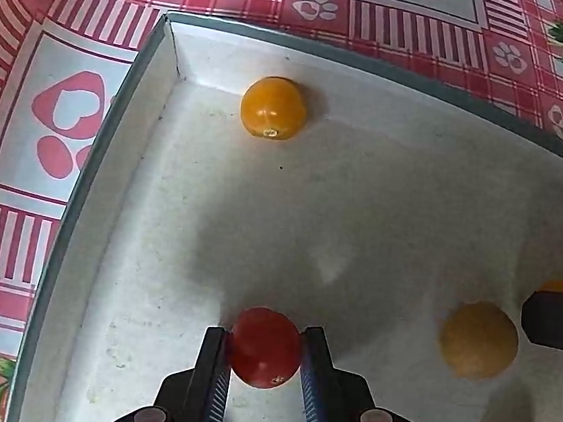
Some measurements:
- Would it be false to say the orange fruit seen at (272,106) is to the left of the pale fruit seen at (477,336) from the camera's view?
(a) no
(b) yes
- a
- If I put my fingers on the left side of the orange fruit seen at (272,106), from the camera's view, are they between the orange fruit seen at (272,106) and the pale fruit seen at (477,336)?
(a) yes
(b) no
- b
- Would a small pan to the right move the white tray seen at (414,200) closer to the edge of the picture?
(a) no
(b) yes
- a
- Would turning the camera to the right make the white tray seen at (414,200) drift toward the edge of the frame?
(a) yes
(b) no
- b
